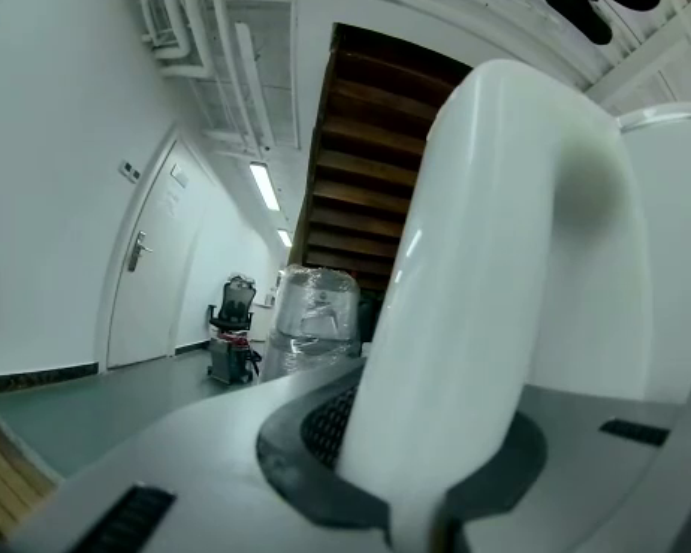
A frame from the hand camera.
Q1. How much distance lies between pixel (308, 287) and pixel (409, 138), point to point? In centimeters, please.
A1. ~137.4 cm

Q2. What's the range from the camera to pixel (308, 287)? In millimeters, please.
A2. ~1422 mm

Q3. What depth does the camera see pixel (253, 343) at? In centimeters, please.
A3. ~430.4 cm

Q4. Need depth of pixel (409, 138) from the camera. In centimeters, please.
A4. ~153.8 cm

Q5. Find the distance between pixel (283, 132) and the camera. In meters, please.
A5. ~2.200 m

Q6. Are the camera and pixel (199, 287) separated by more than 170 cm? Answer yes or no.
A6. yes

